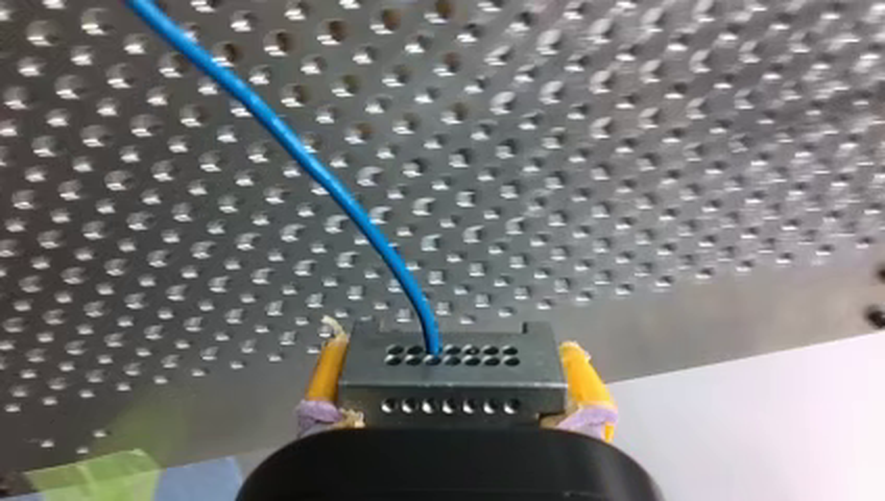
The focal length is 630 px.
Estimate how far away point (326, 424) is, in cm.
11.3
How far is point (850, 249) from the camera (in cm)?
31.6
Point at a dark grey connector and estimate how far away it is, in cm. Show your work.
Pixel: (449, 368)
Edge pixels: (341, 373), (562, 373)
Apparent size = 562 - 341 = 221 px
True size ≈ 4.0 cm
Distance from the camera = focal length × true size / apparent size = 630 × 4.0 / 221 = 11.4 cm
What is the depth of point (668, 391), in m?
0.415
